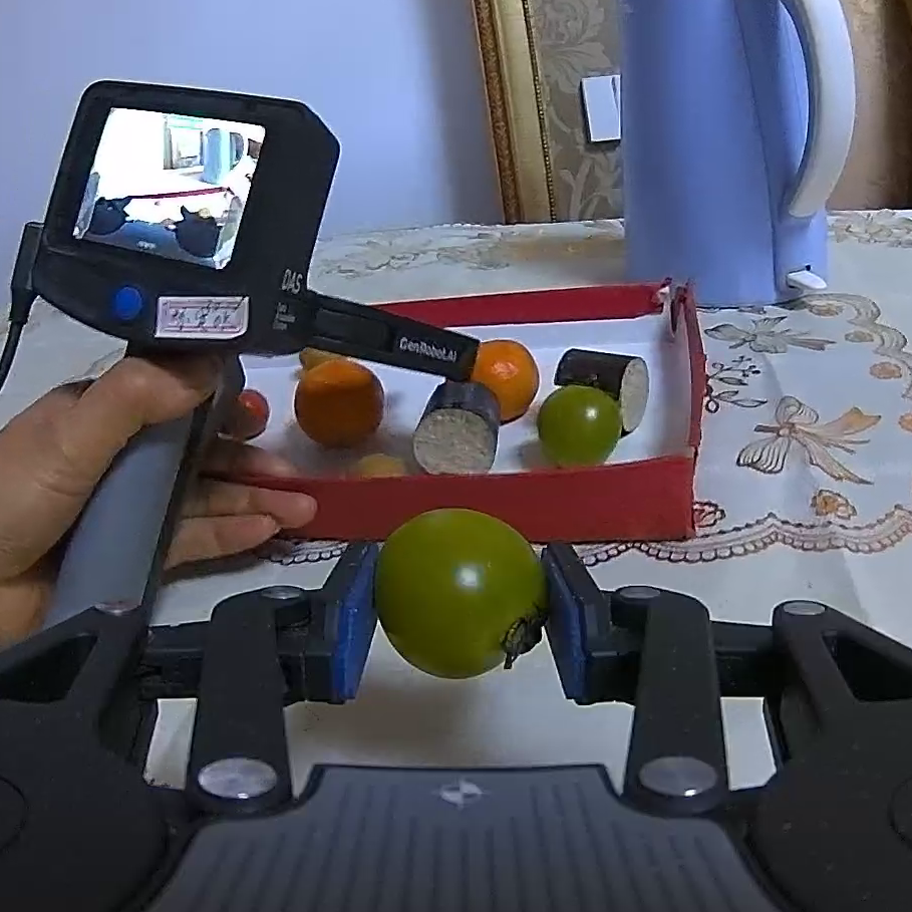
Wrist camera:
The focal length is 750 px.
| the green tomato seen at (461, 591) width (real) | 2.7 cm |
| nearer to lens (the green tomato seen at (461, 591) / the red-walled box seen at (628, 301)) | The green tomato |
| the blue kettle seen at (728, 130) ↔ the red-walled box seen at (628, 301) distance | 13.2 cm |
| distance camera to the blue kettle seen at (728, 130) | 42.7 cm |
